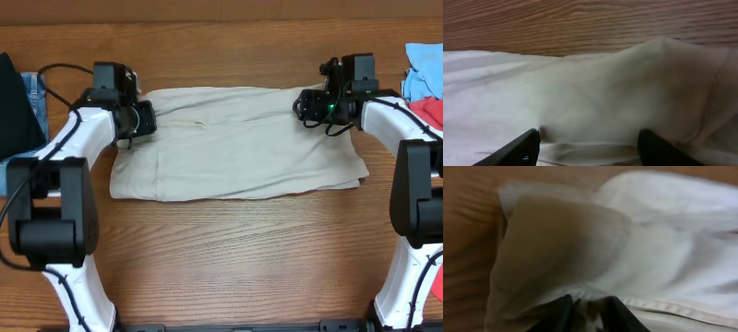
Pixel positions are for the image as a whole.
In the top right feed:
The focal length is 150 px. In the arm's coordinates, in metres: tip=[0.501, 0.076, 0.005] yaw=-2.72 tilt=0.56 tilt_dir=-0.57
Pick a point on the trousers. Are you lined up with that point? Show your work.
Trousers: pixel (595, 96)
Where the gripper would land: (595, 130)
Offset right in the picture ≈ -0.001 m
Offset up in the picture ≈ 0.025 m
Picture right, in the arm's axes = (cos(yaw), sin(yaw)) = (cos(-2.72), sin(-2.72)) = (-0.912, -0.409)
Picture up, in the arm's axes = (-sin(yaw), cos(yaw)) = (0.409, -0.912)
Move = offset right · picture right + offset up · picture up = -0.001 · (-0.912, -0.409) + 0.025 · (0.409, -0.912) = (0.011, -0.022) m
New position = tip + move = (0.501, 0.076) + (0.011, -0.022) = (0.512, 0.054) m
Distance to move = √(0.011² + (-0.022)²) = 0.025 m
Lined up (within 0.02 m)? 0.025 ≥ 0.02, so no
